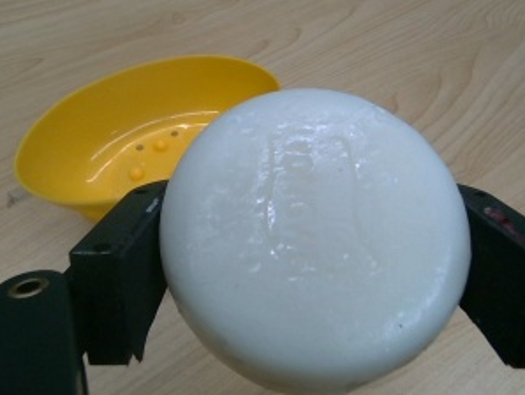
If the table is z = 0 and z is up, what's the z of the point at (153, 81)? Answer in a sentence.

Measured up from the table, the point at (153, 81) is at 4.8 centimeters.

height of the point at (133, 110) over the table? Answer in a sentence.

Measured up from the table, the point at (133, 110) is at 3.8 centimeters.

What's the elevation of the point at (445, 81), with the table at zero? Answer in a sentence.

The point at (445, 81) is 0.0 centimeters above the table.

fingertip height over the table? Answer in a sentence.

The tool tip's height over the table is 9.7 centimeters.

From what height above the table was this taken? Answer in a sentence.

The lens's height over the table is 19.6 centimeters.

